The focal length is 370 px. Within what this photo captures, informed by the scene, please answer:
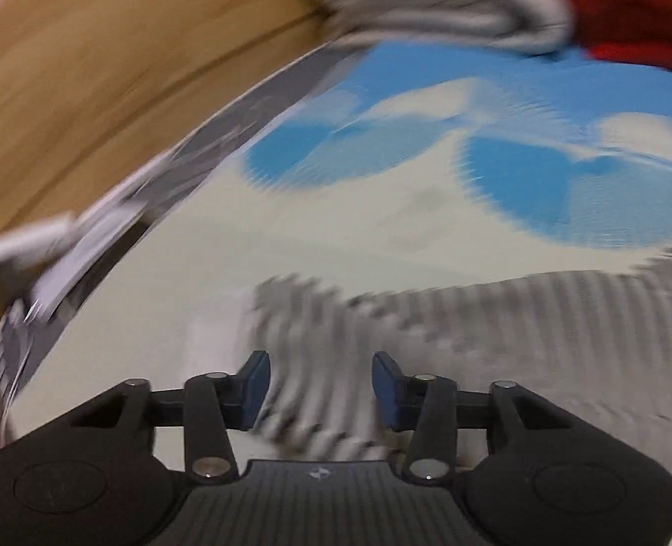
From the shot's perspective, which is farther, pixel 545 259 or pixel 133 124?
pixel 133 124

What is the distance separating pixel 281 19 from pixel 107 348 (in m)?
0.765

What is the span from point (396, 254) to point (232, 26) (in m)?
0.637

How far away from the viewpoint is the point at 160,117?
558 millimetres

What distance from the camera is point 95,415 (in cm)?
7.1

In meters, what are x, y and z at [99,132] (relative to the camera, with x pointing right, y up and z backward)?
(-0.381, 0.228, -0.478)

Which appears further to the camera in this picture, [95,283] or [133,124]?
[133,124]

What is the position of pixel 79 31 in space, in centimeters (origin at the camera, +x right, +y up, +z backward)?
(-40.9, 39.1, -39.1)

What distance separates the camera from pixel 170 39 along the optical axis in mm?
522

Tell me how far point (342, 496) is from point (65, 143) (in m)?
0.617

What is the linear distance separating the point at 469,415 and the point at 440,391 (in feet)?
0.035

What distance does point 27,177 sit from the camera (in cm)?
40.0

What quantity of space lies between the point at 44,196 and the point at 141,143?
193mm

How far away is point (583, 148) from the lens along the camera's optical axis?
0.310m

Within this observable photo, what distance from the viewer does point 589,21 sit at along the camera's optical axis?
0.444 m

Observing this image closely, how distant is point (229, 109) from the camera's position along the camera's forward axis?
0.632m

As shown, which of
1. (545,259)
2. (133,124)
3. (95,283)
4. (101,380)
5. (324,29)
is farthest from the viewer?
(324,29)

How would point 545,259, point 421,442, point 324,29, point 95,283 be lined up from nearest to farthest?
point 421,442
point 545,259
point 95,283
point 324,29

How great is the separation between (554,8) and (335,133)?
48.8 centimetres

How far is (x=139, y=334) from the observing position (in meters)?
0.296

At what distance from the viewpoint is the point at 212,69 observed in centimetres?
60.8

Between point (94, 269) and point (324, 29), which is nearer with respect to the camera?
point (94, 269)

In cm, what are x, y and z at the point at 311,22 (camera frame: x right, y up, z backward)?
(-5.4, 61.3, -75.7)
